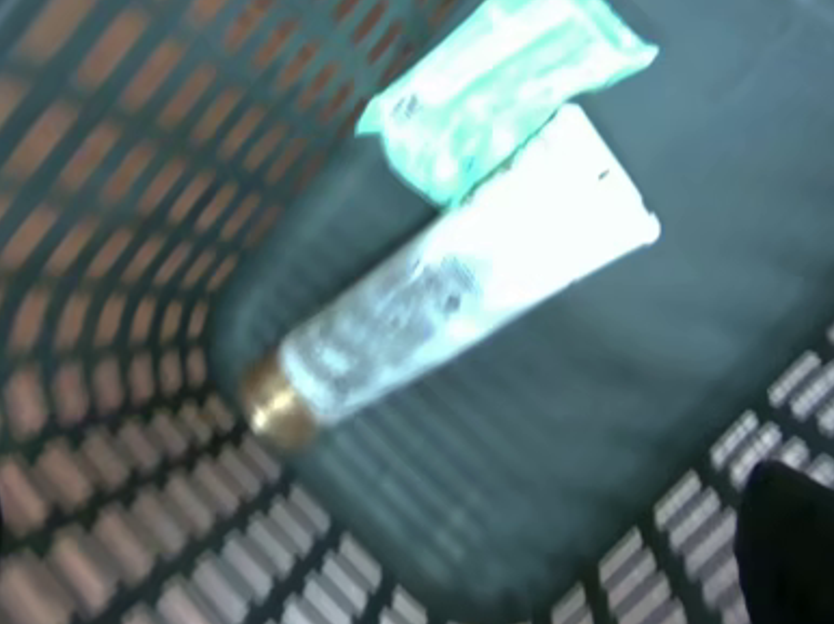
What advance is still needed to bring the fingertips level with the green packet near column 543, row 46 (meters)? Round it. Digits only.
0.27
to point at the green packet near column 543, row 46 how must the gripper move in left right and up down
Measure in meters. Round it.
0.09 right, 0.01 up
